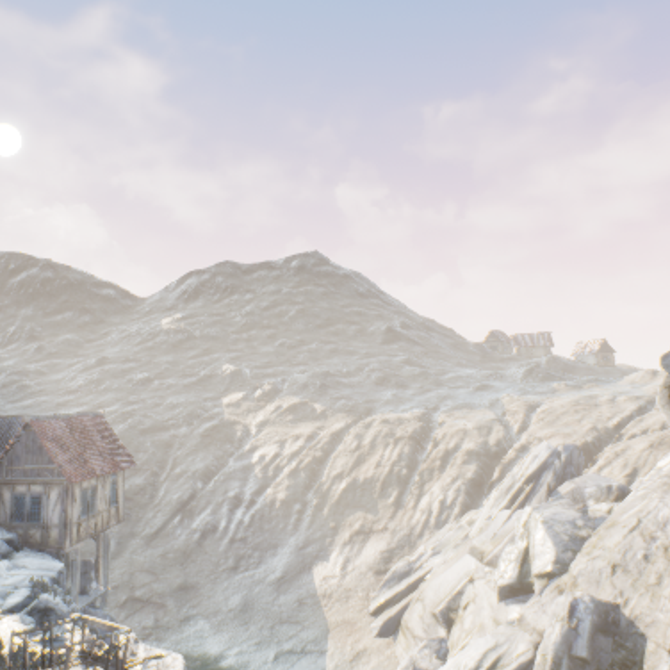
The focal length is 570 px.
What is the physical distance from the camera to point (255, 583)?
45874 mm

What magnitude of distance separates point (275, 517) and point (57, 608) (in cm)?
3492

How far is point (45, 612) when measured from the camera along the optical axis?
18570 mm

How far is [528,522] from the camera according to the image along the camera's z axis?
34025mm

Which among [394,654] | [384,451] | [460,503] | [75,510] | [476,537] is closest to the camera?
[75,510]

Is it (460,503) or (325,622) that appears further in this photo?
(460,503)

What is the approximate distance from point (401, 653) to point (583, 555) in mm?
12957

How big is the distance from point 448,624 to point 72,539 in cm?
2104

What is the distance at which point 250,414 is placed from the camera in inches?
2978

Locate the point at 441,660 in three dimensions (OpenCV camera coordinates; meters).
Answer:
(5.05, 16.64, 32.90)

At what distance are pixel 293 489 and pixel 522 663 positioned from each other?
3186 centimetres

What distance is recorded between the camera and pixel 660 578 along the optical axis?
84.6 ft

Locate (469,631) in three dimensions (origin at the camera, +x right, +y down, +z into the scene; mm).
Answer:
(6544, 15195, 33034)

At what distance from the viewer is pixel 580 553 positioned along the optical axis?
101ft

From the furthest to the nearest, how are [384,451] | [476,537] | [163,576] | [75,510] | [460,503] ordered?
1. [384,451]
2. [460,503]
3. [163,576]
4. [476,537]
5. [75,510]

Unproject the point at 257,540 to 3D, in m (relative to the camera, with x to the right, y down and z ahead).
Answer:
(-7.13, 17.31, 50.51)

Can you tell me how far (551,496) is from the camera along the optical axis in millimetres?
37305

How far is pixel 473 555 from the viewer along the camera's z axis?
3822cm

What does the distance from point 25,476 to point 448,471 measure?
125 feet

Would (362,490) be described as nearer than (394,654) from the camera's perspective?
No

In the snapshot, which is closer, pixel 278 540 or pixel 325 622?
pixel 325 622

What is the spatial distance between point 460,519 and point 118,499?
27811mm

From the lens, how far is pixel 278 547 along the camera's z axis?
163 feet
